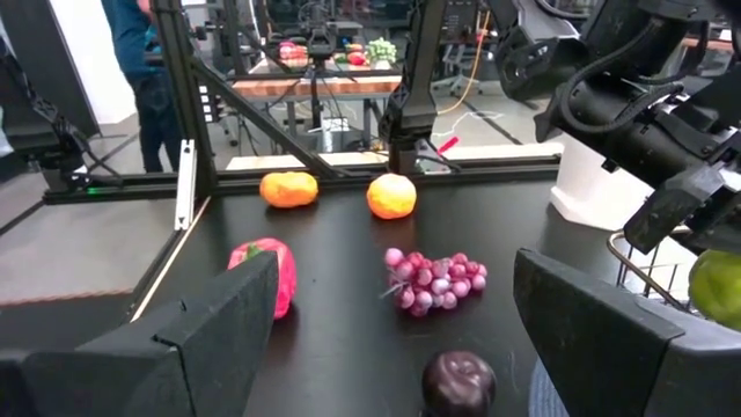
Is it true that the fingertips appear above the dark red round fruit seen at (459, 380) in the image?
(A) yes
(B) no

A

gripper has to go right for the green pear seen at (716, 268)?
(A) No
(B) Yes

B

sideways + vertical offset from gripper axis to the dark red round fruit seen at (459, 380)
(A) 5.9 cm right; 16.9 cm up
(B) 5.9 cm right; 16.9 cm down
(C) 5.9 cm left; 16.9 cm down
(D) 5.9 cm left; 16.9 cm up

B

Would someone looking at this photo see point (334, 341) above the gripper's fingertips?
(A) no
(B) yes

A

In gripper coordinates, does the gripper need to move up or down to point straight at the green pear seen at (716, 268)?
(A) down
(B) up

A

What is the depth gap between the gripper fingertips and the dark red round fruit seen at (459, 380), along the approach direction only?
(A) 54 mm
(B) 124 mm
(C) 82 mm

B

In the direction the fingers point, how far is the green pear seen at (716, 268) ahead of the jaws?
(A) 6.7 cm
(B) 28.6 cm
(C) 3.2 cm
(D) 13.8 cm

D

